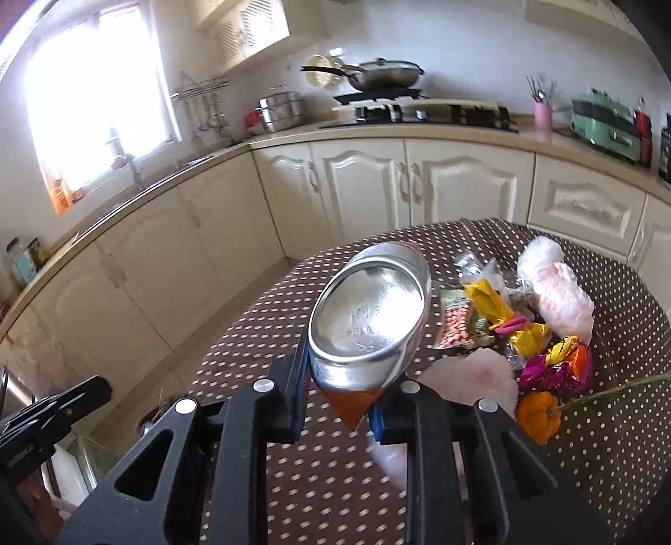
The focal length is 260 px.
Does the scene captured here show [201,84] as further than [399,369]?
Yes

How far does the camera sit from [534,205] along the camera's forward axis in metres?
0.568

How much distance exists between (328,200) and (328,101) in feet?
2.481

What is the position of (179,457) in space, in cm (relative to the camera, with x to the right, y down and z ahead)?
(-3.9, 4.6, 4.4)

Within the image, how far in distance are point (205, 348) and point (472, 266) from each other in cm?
129.0

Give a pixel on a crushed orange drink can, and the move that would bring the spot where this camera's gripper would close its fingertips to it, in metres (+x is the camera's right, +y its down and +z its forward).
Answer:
(368, 310), offset (0.012, -0.023, -0.034)

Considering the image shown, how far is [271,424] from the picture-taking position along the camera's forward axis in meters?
0.068

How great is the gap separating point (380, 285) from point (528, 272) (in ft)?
0.632

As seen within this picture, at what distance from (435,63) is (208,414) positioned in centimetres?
139.9

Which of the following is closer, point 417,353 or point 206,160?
point 417,353

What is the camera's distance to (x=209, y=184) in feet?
3.437

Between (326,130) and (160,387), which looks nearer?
(326,130)

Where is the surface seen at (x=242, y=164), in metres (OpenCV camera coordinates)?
(-0.458, -0.553, 1.160)

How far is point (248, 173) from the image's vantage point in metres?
1.207

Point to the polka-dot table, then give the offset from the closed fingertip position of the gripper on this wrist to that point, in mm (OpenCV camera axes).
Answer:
(259, 335), offset (-76, 25, 121)

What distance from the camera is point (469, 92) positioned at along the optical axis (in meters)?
0.848

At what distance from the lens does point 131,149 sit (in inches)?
42.92

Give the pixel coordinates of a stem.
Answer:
(644, 382)

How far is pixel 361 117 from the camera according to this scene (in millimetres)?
988

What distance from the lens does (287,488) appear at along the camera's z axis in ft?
0.417
